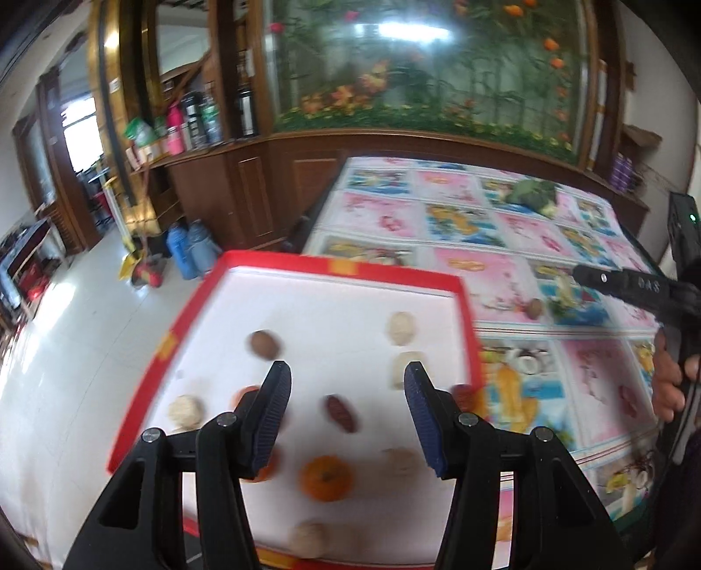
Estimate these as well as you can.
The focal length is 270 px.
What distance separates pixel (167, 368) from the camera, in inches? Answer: ~7.5 inches
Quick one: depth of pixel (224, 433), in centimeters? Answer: ~6.7 centimeters
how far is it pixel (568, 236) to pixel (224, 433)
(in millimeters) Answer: ~585 millimeters
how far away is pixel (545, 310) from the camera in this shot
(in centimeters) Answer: ~26.0 centimeters
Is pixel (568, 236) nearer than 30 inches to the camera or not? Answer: Yes
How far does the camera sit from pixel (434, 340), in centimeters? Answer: ~23.5 centimeters
